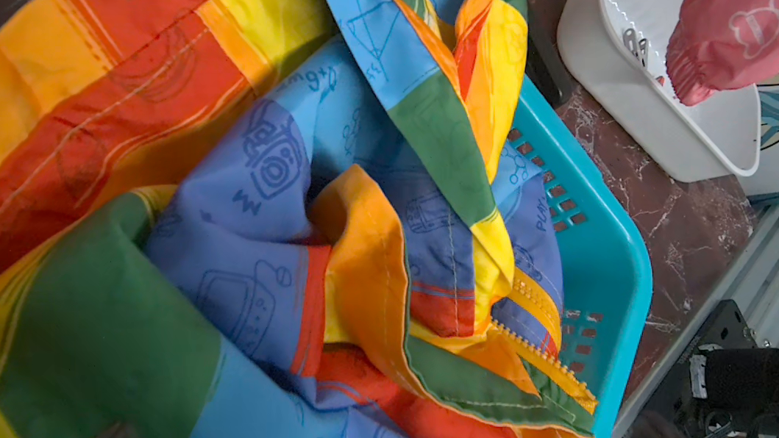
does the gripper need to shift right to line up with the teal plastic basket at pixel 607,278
yes
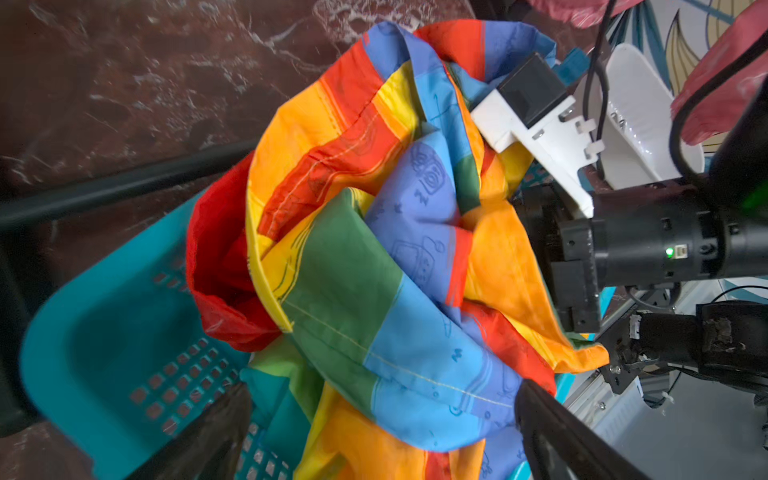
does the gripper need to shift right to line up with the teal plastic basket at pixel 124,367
no
